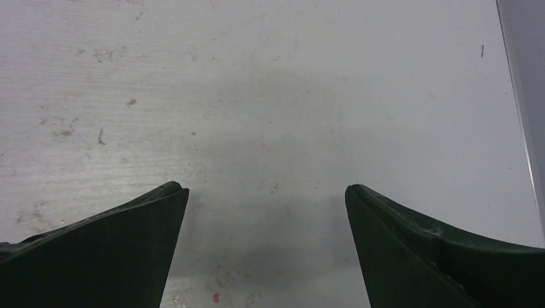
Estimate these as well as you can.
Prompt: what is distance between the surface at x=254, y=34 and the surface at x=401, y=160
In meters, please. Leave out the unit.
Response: 0.144

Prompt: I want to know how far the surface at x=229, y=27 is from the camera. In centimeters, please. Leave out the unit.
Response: 20.0

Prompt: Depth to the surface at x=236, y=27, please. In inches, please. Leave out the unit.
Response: 7.9

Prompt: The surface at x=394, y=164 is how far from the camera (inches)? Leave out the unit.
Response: 8.2

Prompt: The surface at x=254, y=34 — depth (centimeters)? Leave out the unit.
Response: 20.3

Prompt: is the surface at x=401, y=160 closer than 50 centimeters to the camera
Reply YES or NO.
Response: YES

